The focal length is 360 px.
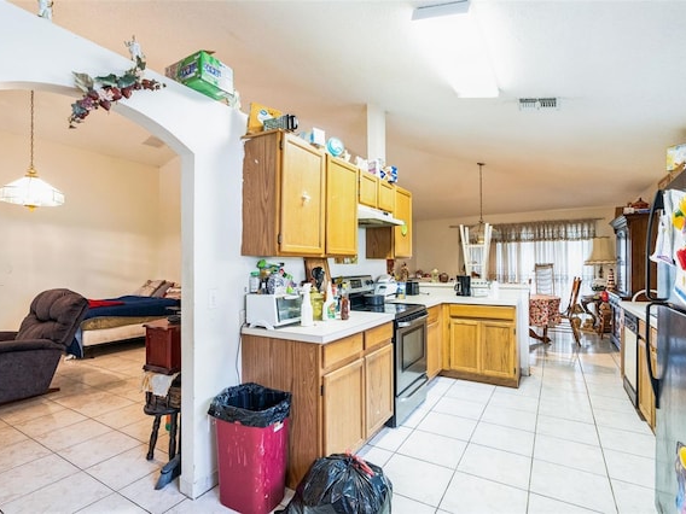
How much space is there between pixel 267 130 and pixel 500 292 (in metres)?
3.50

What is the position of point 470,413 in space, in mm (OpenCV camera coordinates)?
(1084, 1331, 3065)

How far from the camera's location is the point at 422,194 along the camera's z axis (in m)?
7.39

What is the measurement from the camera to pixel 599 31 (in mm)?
1936

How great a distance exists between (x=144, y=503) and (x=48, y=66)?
216 centimetres

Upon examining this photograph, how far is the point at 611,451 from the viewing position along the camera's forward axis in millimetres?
2431

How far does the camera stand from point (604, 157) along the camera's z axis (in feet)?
13.6

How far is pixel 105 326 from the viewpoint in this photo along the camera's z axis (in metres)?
5.08

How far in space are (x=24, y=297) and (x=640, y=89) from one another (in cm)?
773

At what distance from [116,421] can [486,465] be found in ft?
9.38

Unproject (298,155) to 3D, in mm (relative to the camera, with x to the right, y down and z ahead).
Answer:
(-282, -653, 2306)

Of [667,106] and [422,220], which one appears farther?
[422,220]

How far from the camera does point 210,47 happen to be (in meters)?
2.72

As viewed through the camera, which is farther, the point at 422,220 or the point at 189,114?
the point at 422,220

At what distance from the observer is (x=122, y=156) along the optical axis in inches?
266

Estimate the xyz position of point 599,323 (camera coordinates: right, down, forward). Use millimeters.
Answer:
(4276, 1119, 6013)

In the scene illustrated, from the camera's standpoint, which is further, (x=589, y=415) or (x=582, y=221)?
(x=582, y=221)

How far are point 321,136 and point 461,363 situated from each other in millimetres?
2835

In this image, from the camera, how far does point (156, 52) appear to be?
2.88 meters

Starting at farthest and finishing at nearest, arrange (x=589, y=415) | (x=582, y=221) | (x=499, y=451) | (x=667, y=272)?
(x=582, y=221), (x=589, y=415), (x=499, y=451), (x=667, y=272)

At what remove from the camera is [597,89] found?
255cm

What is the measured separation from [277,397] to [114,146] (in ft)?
19.9

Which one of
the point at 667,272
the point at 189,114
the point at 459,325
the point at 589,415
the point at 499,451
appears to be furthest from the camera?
the point at 459,325
